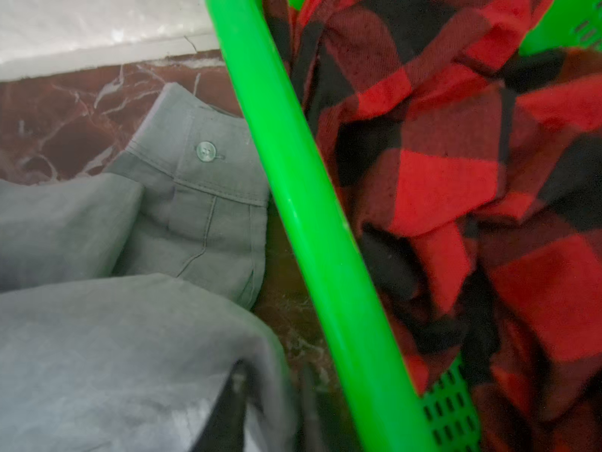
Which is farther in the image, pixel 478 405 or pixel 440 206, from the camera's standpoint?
pixel 478 405

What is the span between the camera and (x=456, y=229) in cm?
12.6

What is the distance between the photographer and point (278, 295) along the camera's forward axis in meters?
0.157

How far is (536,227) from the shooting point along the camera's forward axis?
0.122 meters

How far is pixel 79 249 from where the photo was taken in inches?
4.41

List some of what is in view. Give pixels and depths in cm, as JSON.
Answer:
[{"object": "buttoned cuff", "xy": [199, 176], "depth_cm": 15.2}]

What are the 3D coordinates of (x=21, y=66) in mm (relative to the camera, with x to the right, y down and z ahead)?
(-218, -117, 173)

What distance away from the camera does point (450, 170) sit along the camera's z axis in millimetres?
125

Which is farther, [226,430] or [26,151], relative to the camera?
[26,151]

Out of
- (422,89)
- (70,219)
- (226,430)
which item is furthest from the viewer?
(422,89)

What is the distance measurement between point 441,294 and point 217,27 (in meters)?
0.136

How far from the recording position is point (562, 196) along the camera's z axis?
119 mm

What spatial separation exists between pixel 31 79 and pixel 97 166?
86 mm

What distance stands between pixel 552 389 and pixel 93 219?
0.701ft

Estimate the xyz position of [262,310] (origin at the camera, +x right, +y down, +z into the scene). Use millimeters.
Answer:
(-24, 49, 154)

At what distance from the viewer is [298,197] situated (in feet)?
0.246

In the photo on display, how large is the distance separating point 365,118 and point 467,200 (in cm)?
5.9

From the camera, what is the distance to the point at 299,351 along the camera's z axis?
15.2 cm
